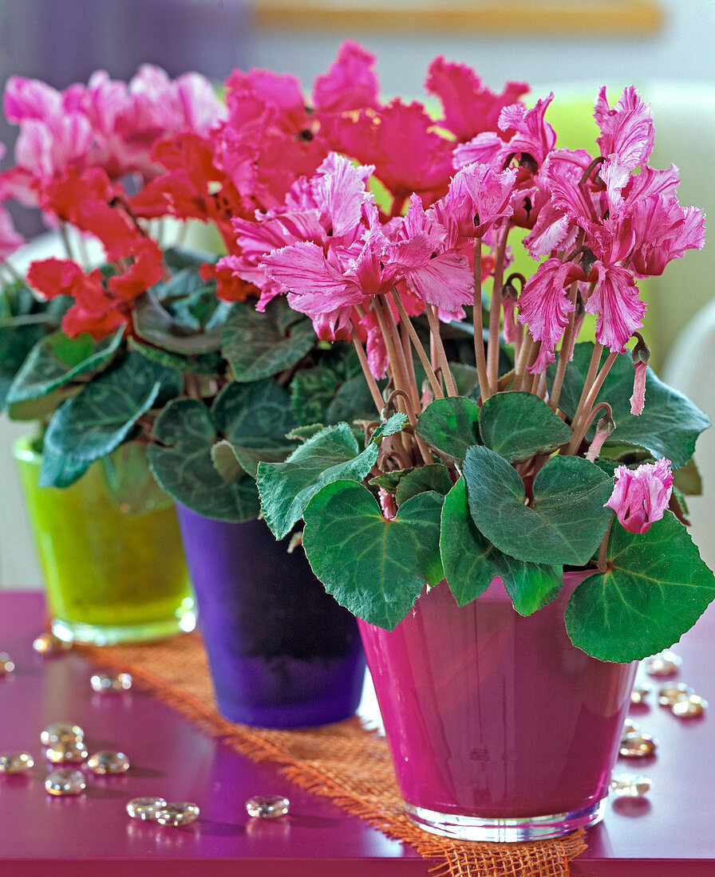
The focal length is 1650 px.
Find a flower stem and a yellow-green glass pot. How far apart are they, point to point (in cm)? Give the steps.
Flower stem: at (495, 313), depth: about 76.8 cm
Yellow-green glass pot: at (104, 561), depth: about 112.2 cm
Difference in the image plane: about 27.6 cm
Depth difference = 112.2 - 76.8 = 35.4 cm
Total distance = sqrt(difference in the image plane^2 + depth difference^2) = sqrt(27.6^2 + 35.4^2) = 44.9 cm
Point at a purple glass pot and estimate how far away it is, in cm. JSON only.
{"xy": [495, 717], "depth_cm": 73.8}
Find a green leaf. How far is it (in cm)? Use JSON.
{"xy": [655, 419], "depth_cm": 81.7}
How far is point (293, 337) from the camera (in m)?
0.926
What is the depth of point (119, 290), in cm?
94.2
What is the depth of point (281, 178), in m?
0.849
